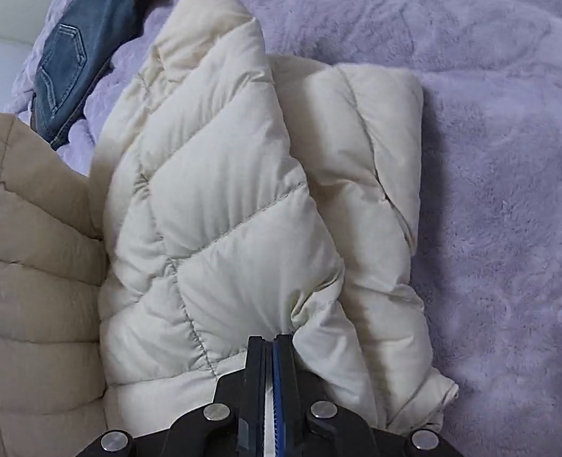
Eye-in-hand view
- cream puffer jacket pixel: (221, 198)
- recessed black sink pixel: not visible
